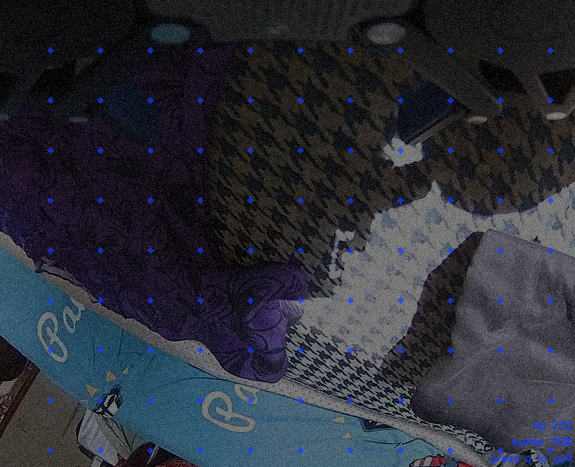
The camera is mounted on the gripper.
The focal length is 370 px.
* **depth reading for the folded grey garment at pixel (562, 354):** 194 mm
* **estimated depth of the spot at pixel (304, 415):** 485 mm
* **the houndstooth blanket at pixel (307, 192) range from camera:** 253 mm
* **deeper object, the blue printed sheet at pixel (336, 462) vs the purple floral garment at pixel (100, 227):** The blue printed sheet
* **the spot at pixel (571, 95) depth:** 66 mm
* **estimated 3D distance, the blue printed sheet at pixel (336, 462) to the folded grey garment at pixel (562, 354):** 395 mm
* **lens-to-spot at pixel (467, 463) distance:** 459 mm
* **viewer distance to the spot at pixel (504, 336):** 212 mm
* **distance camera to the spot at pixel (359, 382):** 425 mm
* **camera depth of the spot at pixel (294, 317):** 359 mm
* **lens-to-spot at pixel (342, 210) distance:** 254 mm
